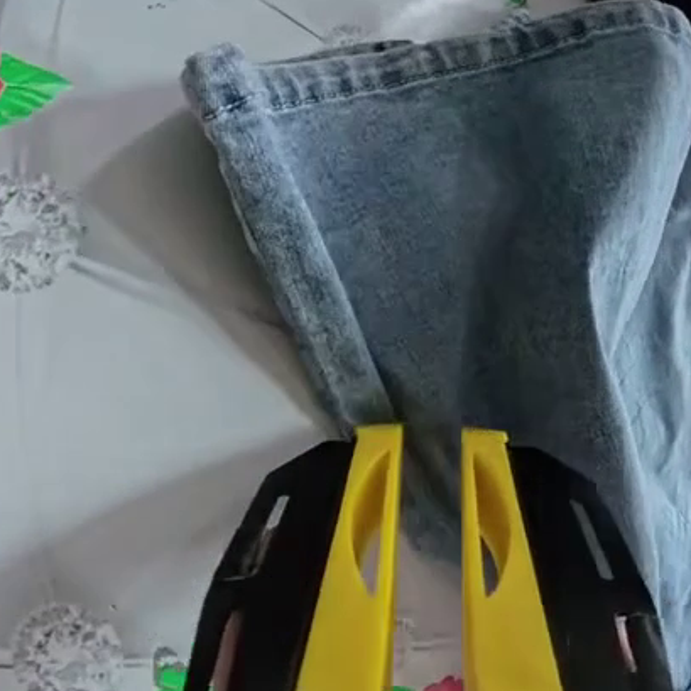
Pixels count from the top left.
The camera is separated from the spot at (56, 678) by 4 inches.
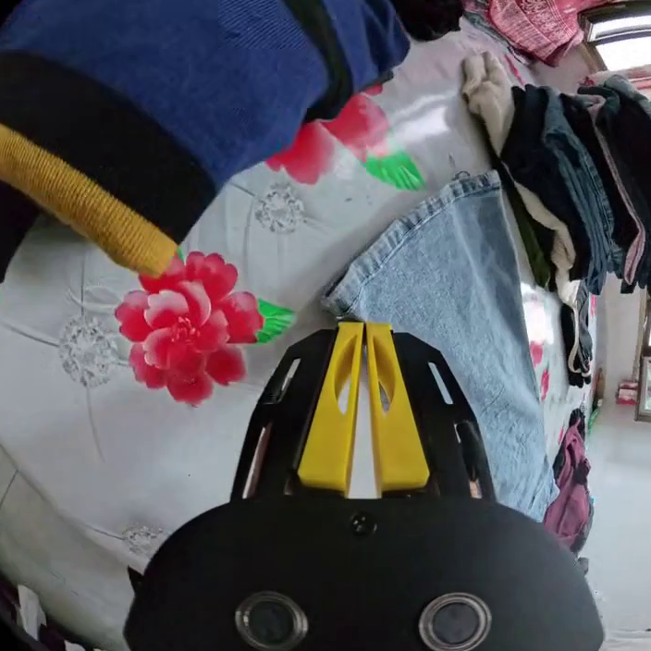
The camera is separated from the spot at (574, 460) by 26 inches.
